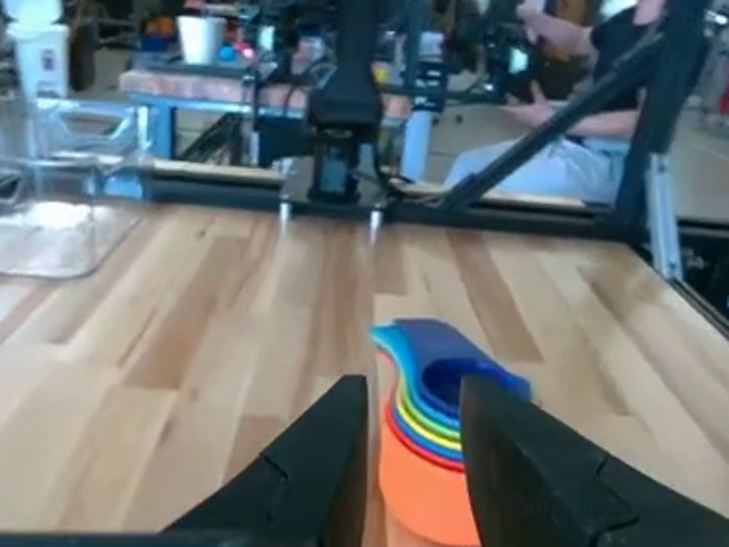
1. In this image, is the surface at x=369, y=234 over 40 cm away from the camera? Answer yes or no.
Yes.
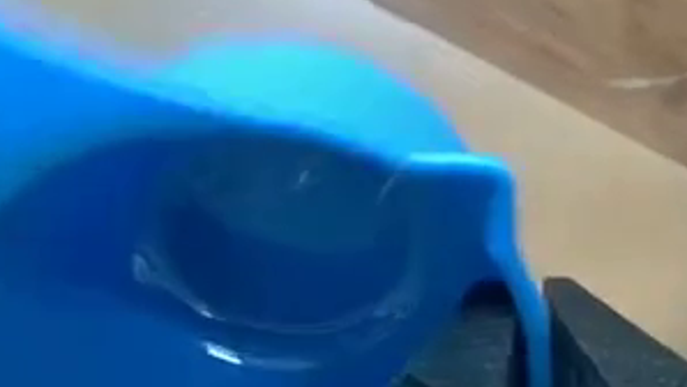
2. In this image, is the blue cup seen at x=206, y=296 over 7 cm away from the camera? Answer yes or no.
Yes.
